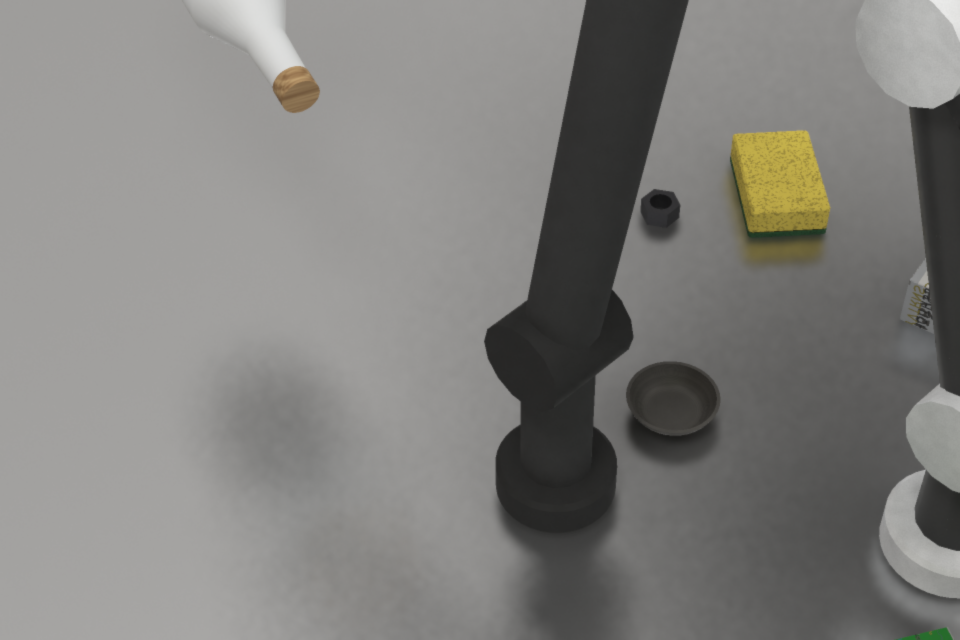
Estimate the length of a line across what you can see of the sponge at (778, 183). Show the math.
Actual span ≈ 7.9 cm
Opposite edges: (736, 186), (822, 181)
Span in the image = √((822 - 736)² + (186 - 181)²) = 86 px
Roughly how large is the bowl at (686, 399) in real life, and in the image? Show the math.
Actual span ≈ 7.8 cm
Opposite edges: (626, 392), (719, 404)
Span in the image = √((719 - 626)² + (404 - 392)²) = 94 px
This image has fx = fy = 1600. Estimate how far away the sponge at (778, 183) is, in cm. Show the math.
Distance = focal length · actual span / span in the image = 1600 · 7.9 / 86 = 147.0 cm
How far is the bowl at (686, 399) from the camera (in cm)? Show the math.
Distance = focal length · actual span / span in the image = 1600 · 7.8 / 94 = 132.8 cm
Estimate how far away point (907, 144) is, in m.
1.564
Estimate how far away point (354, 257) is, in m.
1.473
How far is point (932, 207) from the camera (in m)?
1.020
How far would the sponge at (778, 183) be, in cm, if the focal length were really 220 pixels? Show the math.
Distance = focal length · actual span / span in the image = 220 · 7.9 / 86 = 20.2 cm
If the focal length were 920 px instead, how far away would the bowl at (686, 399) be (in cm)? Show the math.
Distance = focal length · actual span / span in the image = 920 · 7.8 / 94 = 76.3 cm
